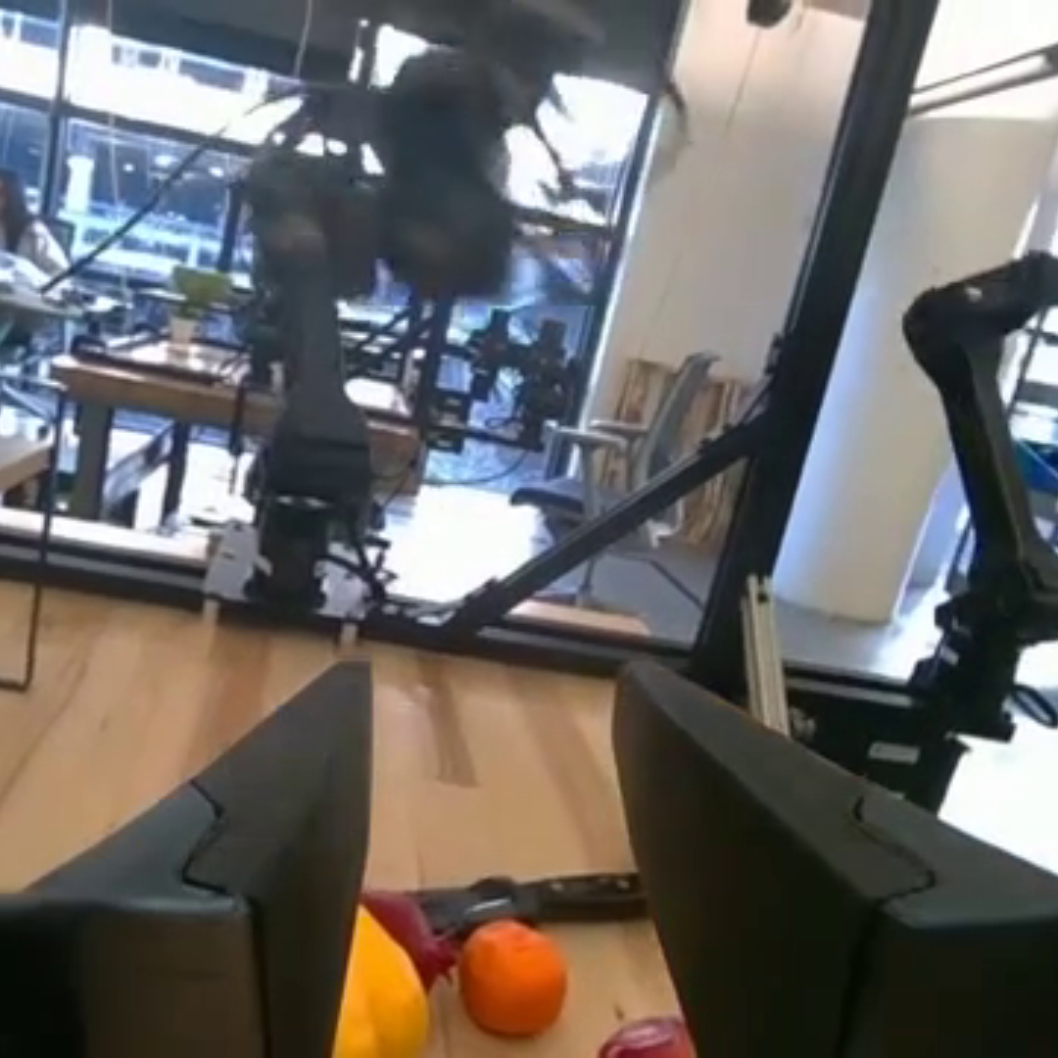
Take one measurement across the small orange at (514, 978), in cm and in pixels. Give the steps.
Real span ≈ 4.1 cm
Edges: (459, 978), (565, 978)
Span in the image = 565 - 459 = 106 px
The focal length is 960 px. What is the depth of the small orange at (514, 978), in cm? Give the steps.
Distance from the camera = focal length · real span / span in the image = 960 · 4.1 / 106 = 37.1 cm
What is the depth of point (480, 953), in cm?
37.1
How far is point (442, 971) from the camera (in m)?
0.37
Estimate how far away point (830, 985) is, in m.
0.06
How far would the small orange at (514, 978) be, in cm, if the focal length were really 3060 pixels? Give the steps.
Distance from the camera = focal length · real span / span in the image = 3060 · 4.1 / 106 = 118.4 cm
